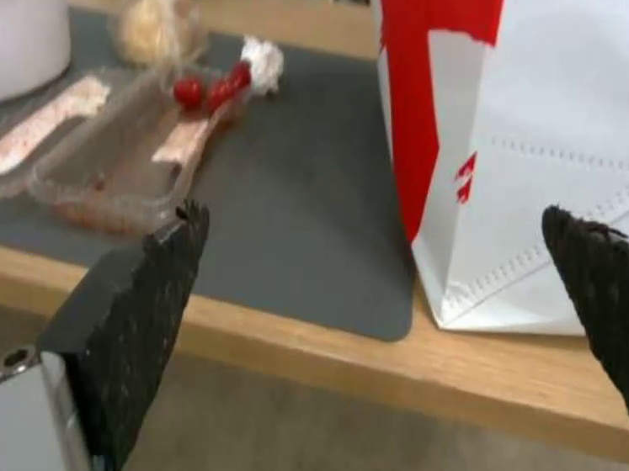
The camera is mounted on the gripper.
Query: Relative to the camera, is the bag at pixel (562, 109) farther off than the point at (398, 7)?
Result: Nope
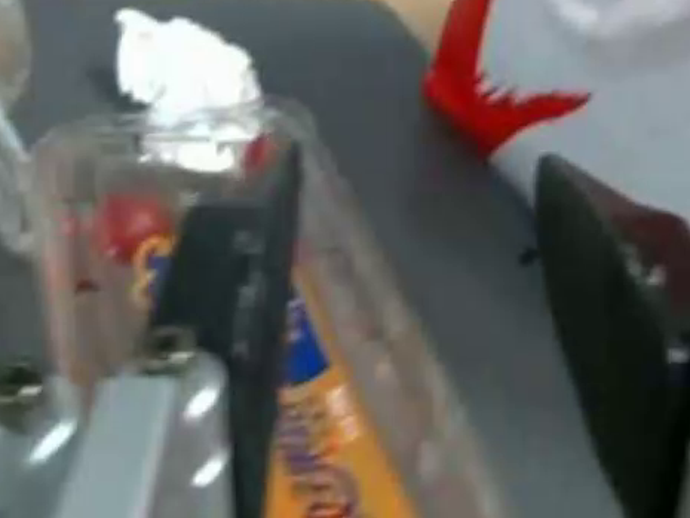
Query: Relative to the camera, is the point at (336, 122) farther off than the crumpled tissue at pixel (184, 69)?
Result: Yep
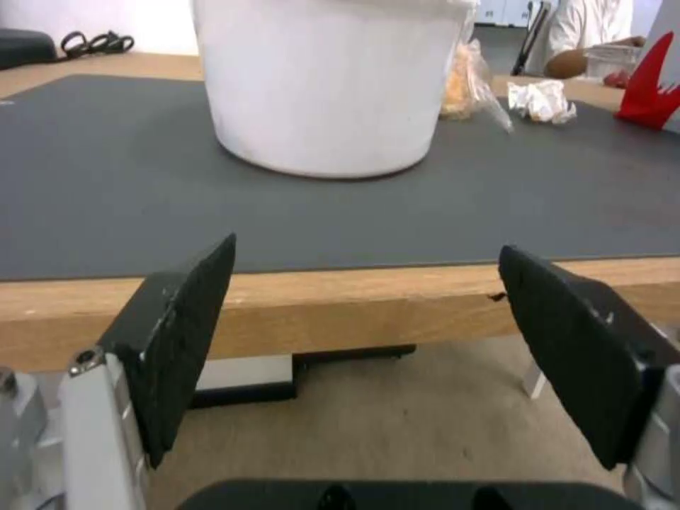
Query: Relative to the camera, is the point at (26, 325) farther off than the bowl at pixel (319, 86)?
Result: Nope
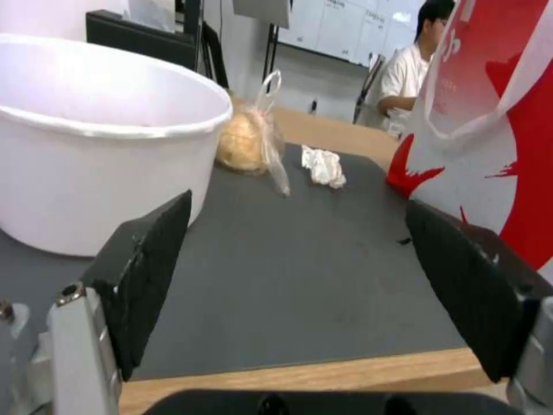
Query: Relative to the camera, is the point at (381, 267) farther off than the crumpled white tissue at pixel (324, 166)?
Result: Nope
